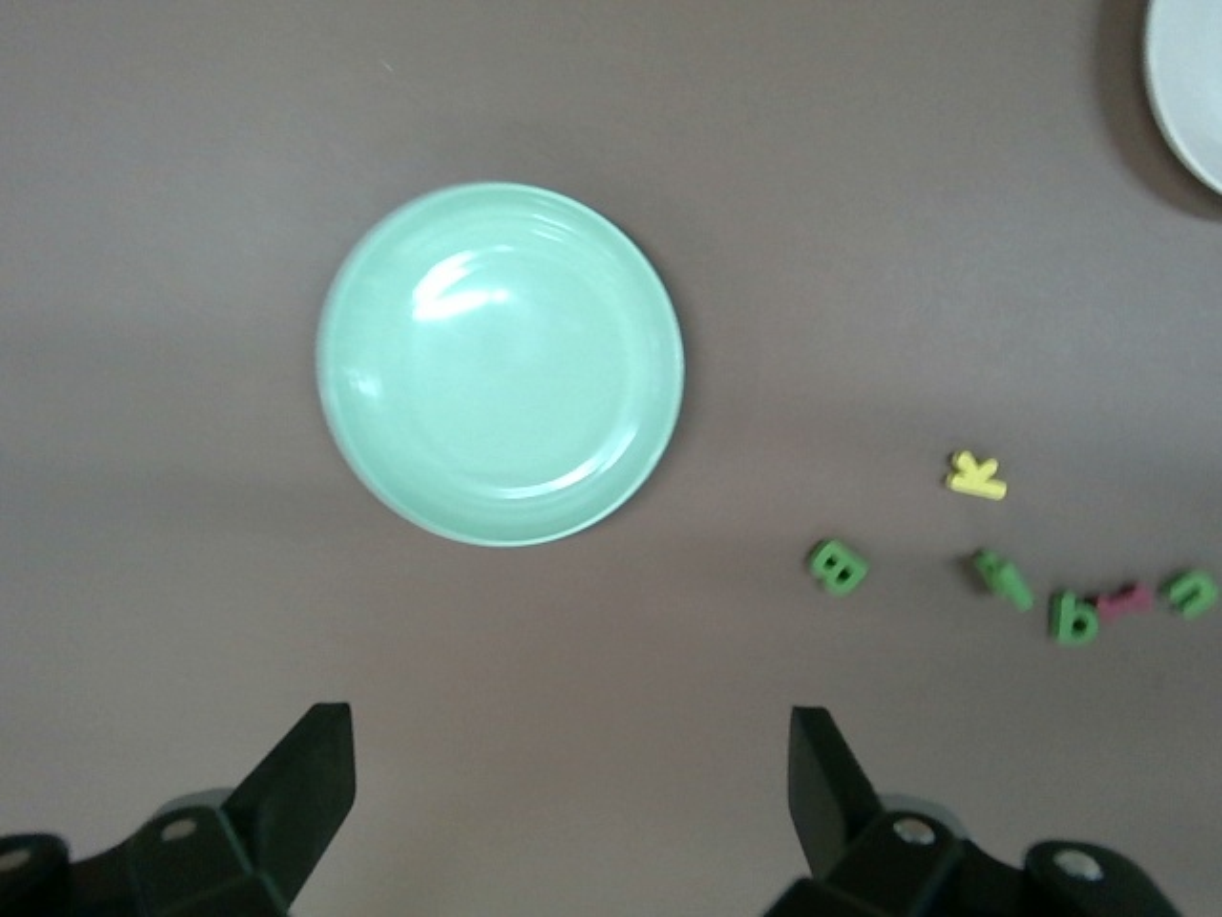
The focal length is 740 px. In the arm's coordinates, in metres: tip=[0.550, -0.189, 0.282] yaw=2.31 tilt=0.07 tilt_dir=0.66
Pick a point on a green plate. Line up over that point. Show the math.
Green plate: at (503, 348)
Spot straight below the gripper: (601, 501)
Offset right in the picture ≈ -0.056 m
Offset up in the picture ≈ 0.087 m
Picture right, in the arm's axes = (cos(yaw), sin(yaw)) = (cos(2.31), sin(2.31)) = (-0.674, 0.739)
Picture up, in the arm's axes = (-sin(yaw), cos(yaw)) = (-0.739, -0.674)
Move = offset right × picture right + offset up × picture up = -0.056 × (-0.674, 0.739) + 0.087 × (-0.739, -0.674) = (-0.027, -0.100) m
Goal = tip + move = (0.550, -0.189) + (-0.027, -0.100) = (0.523, -0.289) m
Distance to move = √((-0.027)² + (-0.100)²) = 0.104 m
Lined up before the move (within 0.02 m)? 0.104 ≥ 0.02, so no
